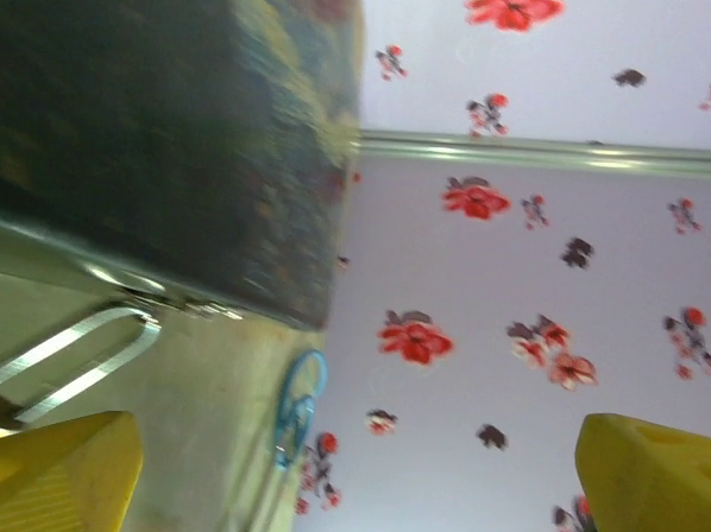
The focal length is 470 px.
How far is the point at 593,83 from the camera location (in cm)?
70.0

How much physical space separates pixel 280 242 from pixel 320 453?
2.051 ft

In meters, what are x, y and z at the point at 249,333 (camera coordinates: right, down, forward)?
(-0.085, 0.054, 0.374)

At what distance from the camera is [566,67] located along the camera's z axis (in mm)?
680

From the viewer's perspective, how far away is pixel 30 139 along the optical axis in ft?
0.17

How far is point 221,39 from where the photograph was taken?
97 millimetres

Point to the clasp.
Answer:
[151,289]

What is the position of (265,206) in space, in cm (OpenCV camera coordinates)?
(-2.6, -1.7, 13.4)

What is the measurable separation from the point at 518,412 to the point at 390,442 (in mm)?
198

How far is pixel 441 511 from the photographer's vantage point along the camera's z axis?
66.3 cm

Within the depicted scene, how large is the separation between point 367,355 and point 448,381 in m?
0.13

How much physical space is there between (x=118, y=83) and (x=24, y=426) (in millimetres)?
115

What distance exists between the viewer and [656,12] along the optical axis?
58.2 cm

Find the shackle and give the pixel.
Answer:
[73,352]

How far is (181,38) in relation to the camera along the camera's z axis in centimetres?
8.2

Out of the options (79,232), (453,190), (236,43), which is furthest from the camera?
(453,190)

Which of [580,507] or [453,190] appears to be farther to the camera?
[453,190]

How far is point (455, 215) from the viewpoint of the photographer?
83.2cm

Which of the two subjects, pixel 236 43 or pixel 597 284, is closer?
pixel 236 43
